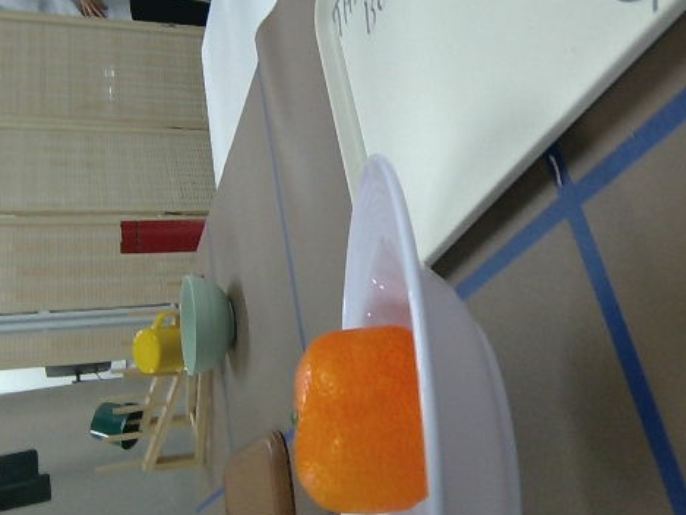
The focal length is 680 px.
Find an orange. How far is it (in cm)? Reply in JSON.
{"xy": [359, 460], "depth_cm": 19.4}
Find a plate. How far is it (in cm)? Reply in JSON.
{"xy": [473, 499], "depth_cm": 15.2}
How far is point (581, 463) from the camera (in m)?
0.282
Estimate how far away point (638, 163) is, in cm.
25.1
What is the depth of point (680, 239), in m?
0.234
